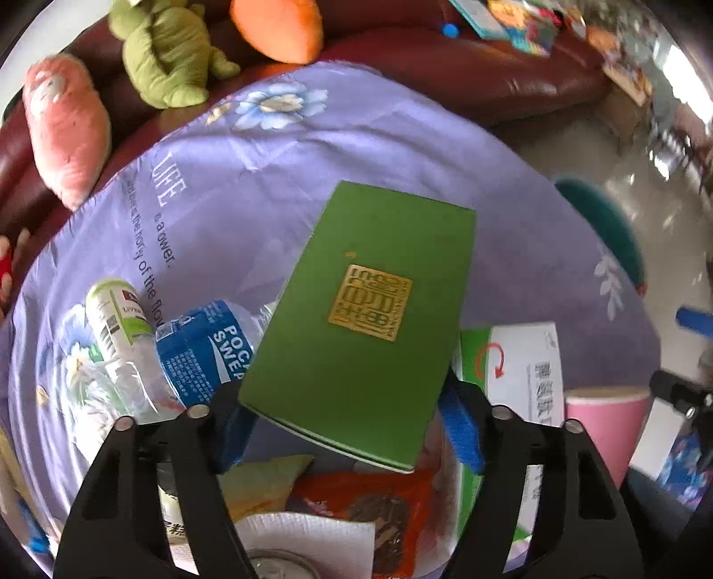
In this image, the depth of pixel (221, 335) is roughly 12.0 cm.
Compared with pixel (360, 249), pixel (162, 119) is farther from the lens by 36.4 cm.
The distance separating pixel (221, 335) and pixel (356, 347) is roughly 7.5 cm.
Measured in 3D, the distance from pixel (525, 249) to pixel (162, 119) is 76.3 cm.
The depth of pixel (356, 347) is 7.9 cm.
The range from the camera to pixel (260, 410) is 7.4 cm.
